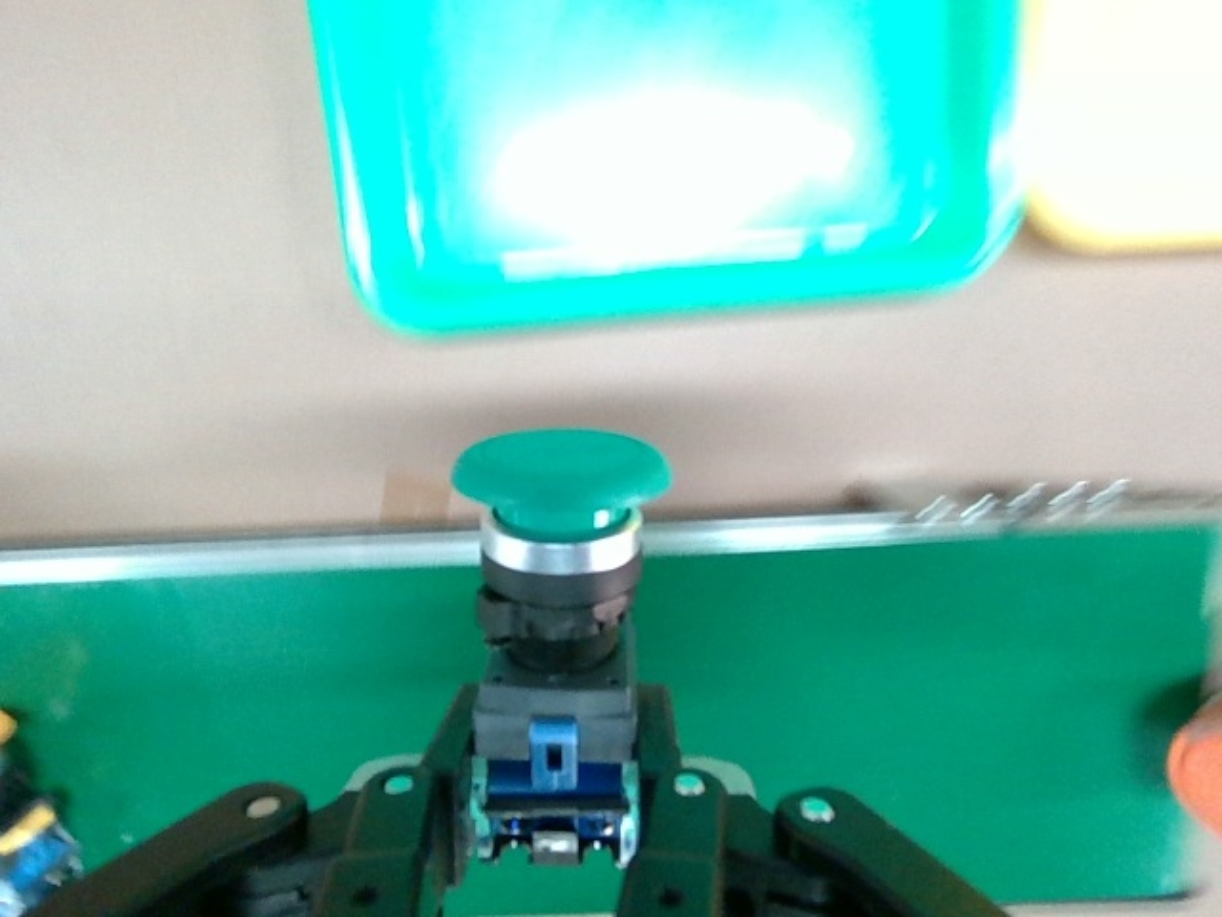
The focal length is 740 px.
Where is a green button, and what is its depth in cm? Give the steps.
Location: (558, 486)
Edges: (455, 485), (667, 485)
Size in the image = 667 - 455 = 212 px
True size ~ 3.8 cm
Depth = focal length * true size / size in the image = 740 * 3.8 / 212 = 13.3 cm
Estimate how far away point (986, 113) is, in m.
0.27
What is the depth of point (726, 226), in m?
0.30
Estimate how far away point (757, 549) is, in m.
0.26
